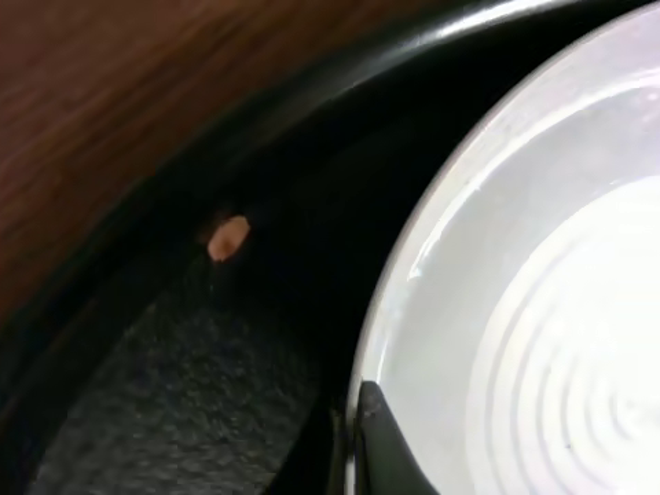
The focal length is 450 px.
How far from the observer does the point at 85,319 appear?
91mm

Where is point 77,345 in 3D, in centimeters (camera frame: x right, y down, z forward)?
(-5.1, 2.0, 9.3)

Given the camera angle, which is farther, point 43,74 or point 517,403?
point 517,403

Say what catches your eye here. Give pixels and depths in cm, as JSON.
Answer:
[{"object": "single crumb", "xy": [228, 237], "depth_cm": 9.5}]

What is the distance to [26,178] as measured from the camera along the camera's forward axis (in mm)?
92

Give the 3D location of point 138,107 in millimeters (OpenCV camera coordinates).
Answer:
(-39, -28, 93)

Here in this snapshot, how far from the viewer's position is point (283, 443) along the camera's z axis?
10.4cm

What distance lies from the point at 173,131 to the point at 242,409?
2.46 inches

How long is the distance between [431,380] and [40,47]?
0.352 ft

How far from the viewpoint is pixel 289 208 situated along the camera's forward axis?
9.6 centimetres

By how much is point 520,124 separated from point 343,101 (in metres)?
0.040

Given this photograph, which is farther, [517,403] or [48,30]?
[517,403]

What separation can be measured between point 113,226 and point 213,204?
0.020m

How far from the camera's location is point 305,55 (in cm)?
9.7

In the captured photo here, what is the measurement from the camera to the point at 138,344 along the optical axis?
0.096m

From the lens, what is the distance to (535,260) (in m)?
0.106

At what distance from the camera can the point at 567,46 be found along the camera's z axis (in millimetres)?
93
